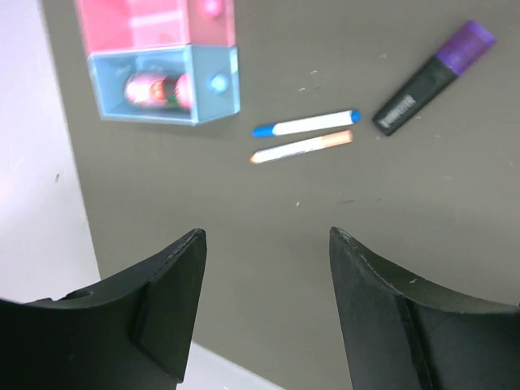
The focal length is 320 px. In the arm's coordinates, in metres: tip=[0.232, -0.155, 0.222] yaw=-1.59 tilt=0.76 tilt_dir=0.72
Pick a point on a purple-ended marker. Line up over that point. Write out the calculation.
Purple-ended marker: pixel (472, 41)
Where the gripper would land: (381, 156)
Gap right in the image ≈ 0.061 m
Gap up in the image ≈ 0.099 m
Image right, in the arm's axes = (cos(yaw), sin(yaw)) = (cos(-1.59), sin(-1.59)) = (-0.019, -1.000)
Image up, in the arm's axes = (-sin(yaw), cos(yaw)) = (1.000, -0.019)
Move = gap right * image right + gap up * image up = 0.061 * (-0.019, -1.000) + 0.099 * (1.000, -0.019) = (0.098, -0.063) m
Goal = tip + move = (0.232, -0.155) + (0.098, -0.063) = (0.330, -0.218) m
Distance to move = sqrt(0.098^2 + (-0.063)^2) = 0.117 m
Lined up before moving (within 0.02 m)? 0.117 >= 0.02, so no
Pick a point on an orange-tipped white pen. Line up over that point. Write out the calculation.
Orange-tipped white pen: pixel (344, 137)
Where the gripper would land: (381, 156)
Gap right in the image ≈ -0.036 m
Gap up in the image ≈ 0.017 m
Image right, in the arm's axes = (cos(yaw), sin(yaw)) = (cos(-1.59), sin(-1.59)) = (-0.019, -1.000)
Image up, in the arm's axes = (-sin(yaw), cos(yaw)) = (1.000, -0.019)
Move = gap right * image right + gap up * image up = -0.036 * (-0.019, -1.000) + 0.017 * (1.000, -0.019) = (0.018, 0.036) m
Goal = tip + move = (0.232, -0.155) + (0.018, 0.036) = (0.250, -0.119) m
Distance to move = sqrt(0.018^2 + 0.036^2) = 0.040 m
Lined up before moving (within 0.02 m)? 0.040 >= 0.02, so no
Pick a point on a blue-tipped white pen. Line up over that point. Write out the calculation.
Blue-tipped white pen: pixel (344, 118)
Where the gripper would land: (381, 156)
Gap right in the image ≈ -0.038 m
Gap up in the image ≈ 0.036 m
Image right, in the arm's axes = (cos(yaw), sin(yaw)) = (cos(-1.59), sin(-1.59)) = (-0.019, -1.000)
Image up, in the arm's axes = (-sin(yaw), cos(yaw)) = (1.000, -0.019)
Move = gap right * image right + gap up * image up = -0.038 * (-0.019, -1.000) + 0.036 * (1.000, -0.019) = (0.037, 0.037) m
Goal = tip + move = (0.232, -0.155) + (0.037, 0.037) = (0.269, -0.118) m
Distance to move = sqrt(0.037^2 + 0.037^2) = 0.052 m
Lined up before moving (within 0.02 m)? 0.052 >= 0.02, so no
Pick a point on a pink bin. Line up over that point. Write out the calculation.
Pink bin: pixel (116, 24)
Where the gripper would land: (381, 156)
Gap right in the image ≈ -0.335 m
Gap up in the image ≈ 0.145 m
Image right, in the arm's axes = (cos(yaw), sin(yaw)) = (cos(-1.59), sin(-1.59)) = (-0.019, -1.000)
Image up, in the arm's axes = (-sin(yaw), cos(yaw)) = (1.000, -0.019)
Move = gap right * image right + gap up * image up = -0.335 * (-0.019, -1.000) + 0.145 * (1.000, -0.019) = (0.151, 0.332) m
Goal = tip + move = (0.232, -0.155) + (0.151, 0.332) = (0.383, 0.177) m
Distance to move = sqrt(0.151^2 + 0.332^2) = 0.365 m
Lined up before moving (within 0.02 m)? 0.365 >= 0.02, so no
